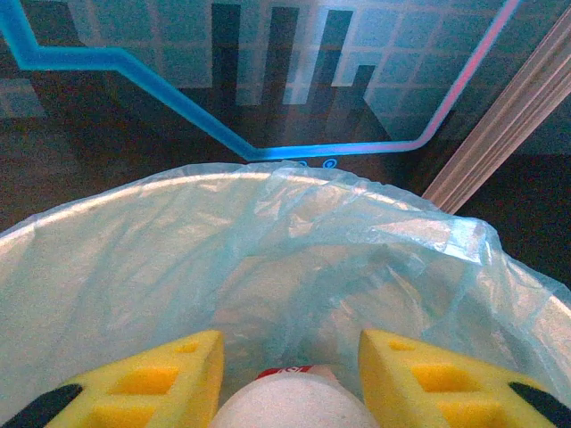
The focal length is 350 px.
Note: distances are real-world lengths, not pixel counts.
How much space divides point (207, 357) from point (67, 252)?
0.286 ft

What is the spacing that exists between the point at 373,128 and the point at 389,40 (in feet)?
0.33

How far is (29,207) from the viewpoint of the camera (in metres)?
0.34

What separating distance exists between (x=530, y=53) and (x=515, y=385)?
388mm

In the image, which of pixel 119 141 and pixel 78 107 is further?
pixel 119 141

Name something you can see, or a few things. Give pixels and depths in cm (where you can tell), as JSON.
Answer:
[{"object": "held bottle", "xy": [290, 406], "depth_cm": 7.3}, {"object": "bin", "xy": [267, 232]}]

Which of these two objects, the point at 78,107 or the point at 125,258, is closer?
the point at 125,258

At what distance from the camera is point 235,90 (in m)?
0.29

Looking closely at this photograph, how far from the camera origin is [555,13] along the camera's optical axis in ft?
1.00

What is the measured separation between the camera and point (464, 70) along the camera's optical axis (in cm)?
33.7

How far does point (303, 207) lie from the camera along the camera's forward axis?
156 millimetres

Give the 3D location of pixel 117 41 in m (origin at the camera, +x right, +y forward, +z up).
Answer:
(-0.117, 0.239, 0.122)

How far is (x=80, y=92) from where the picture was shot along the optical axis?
0.859 ft

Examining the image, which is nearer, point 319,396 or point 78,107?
point 319,396

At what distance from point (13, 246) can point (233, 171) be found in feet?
0.26

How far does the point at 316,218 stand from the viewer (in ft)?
0.52

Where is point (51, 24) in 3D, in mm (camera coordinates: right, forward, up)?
(-151, 221, 124)

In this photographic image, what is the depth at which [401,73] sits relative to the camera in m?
0.32
